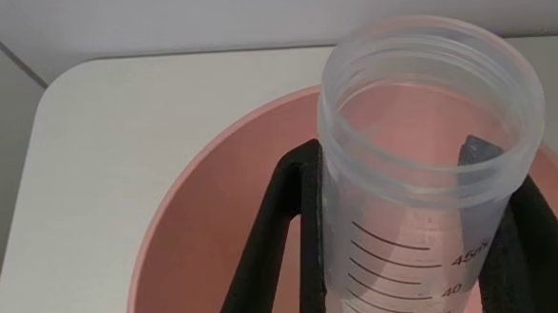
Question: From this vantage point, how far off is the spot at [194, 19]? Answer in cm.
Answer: 29.6

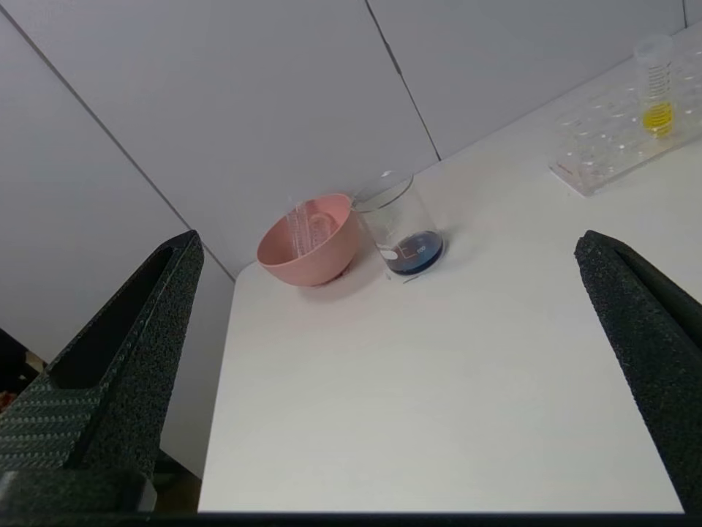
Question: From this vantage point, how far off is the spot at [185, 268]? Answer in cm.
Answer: 10.9

